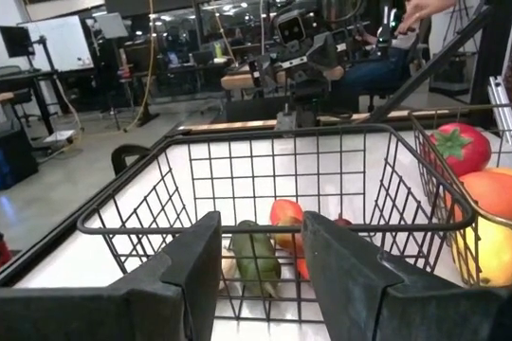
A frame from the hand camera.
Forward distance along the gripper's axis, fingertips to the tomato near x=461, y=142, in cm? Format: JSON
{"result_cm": 26}
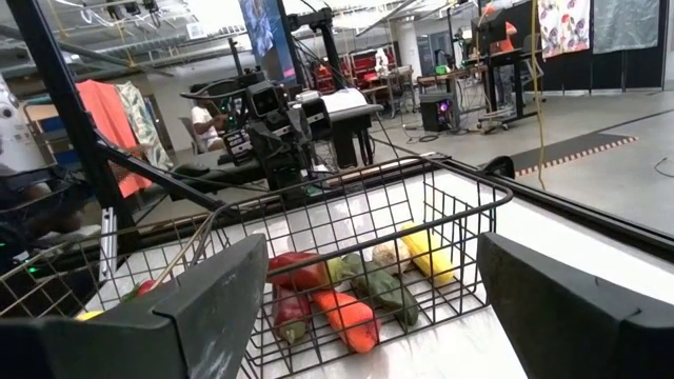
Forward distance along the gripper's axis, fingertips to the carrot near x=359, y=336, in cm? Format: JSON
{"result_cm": 15}
